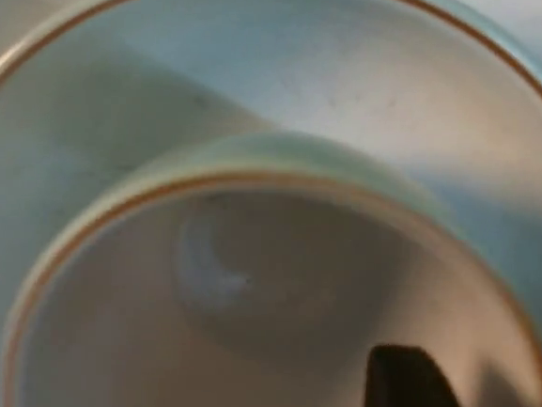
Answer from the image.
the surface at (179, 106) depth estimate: 17.7 cm
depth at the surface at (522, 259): 18.5 cm
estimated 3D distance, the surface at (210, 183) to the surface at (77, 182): 3.1 cm
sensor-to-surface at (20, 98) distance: 17.5 cm
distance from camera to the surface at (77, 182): 18.1 cm
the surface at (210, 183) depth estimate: 17.2 cm
